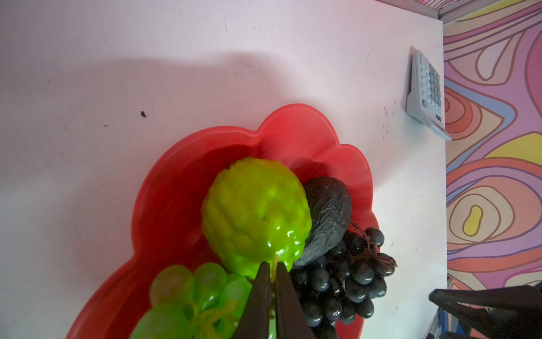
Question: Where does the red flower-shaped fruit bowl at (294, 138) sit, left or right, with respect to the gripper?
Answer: right

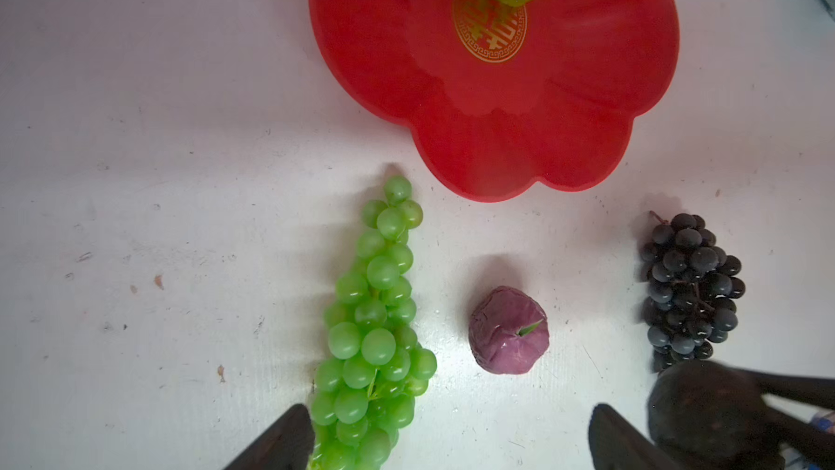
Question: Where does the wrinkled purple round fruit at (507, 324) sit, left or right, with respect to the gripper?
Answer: right

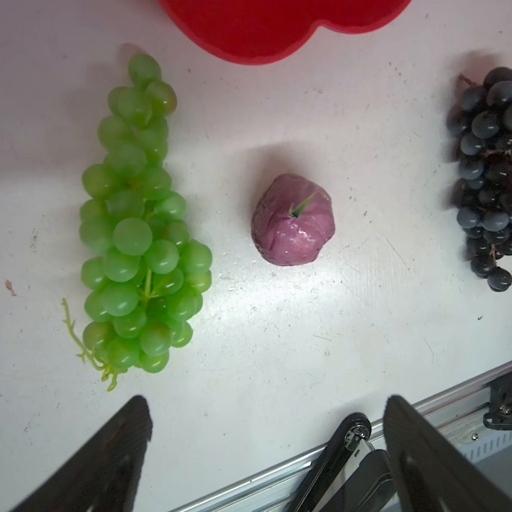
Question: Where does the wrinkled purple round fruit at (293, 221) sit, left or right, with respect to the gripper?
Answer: right

